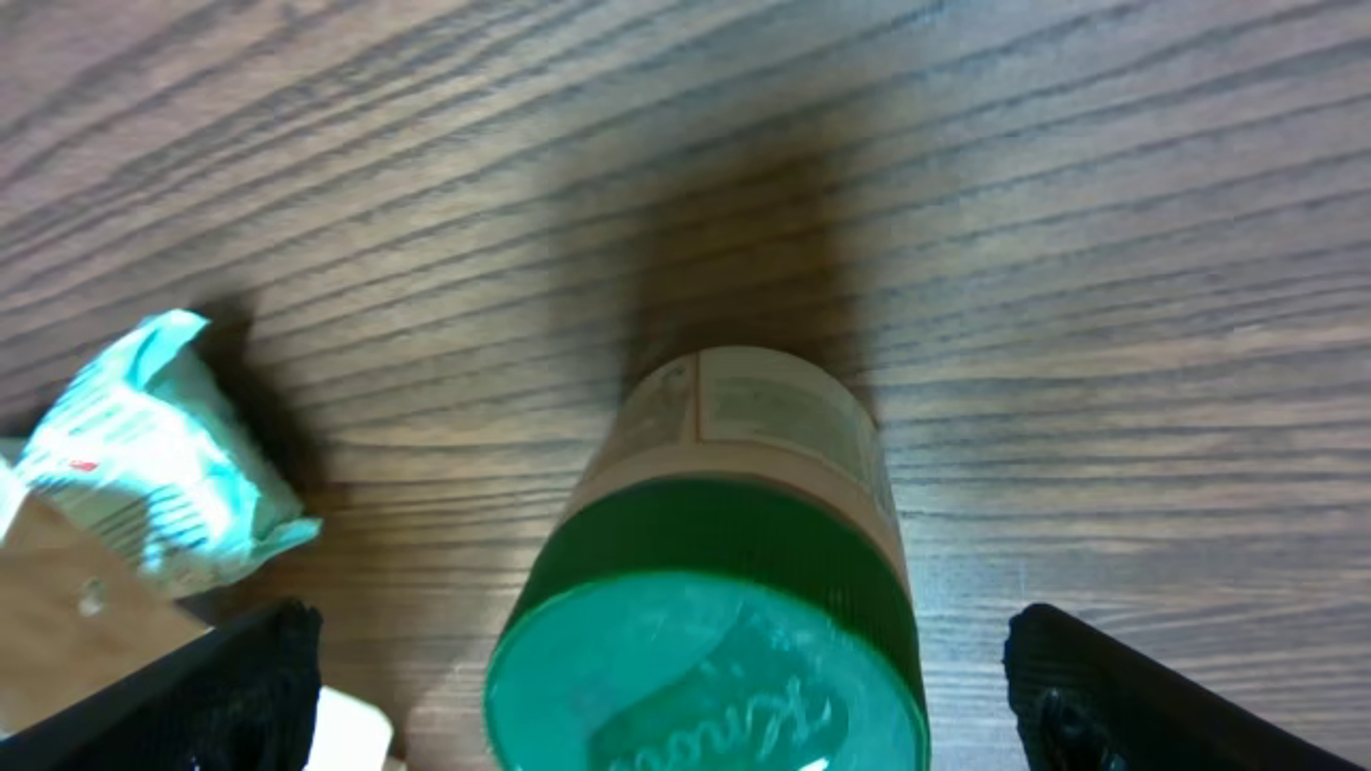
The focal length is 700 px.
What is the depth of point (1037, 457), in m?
0.164
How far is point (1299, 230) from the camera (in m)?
0.136
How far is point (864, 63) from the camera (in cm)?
13.7
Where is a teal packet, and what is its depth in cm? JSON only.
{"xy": [140, 459], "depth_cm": 16.2}
